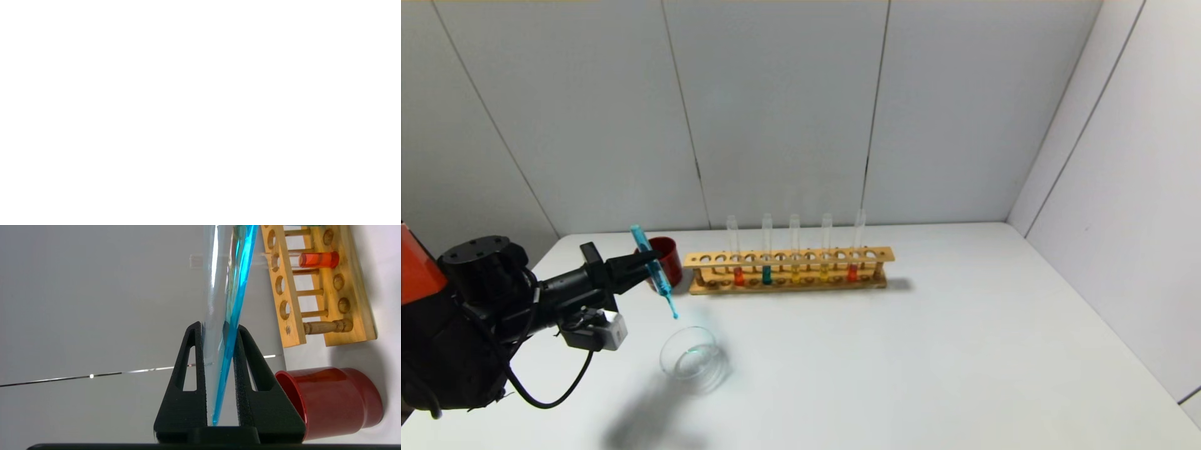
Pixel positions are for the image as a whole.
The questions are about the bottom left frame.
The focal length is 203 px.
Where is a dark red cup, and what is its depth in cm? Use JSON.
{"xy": [338, 399], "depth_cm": 21.0}
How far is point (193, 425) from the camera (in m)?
0.069
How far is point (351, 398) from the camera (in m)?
0.211
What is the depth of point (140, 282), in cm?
44.8
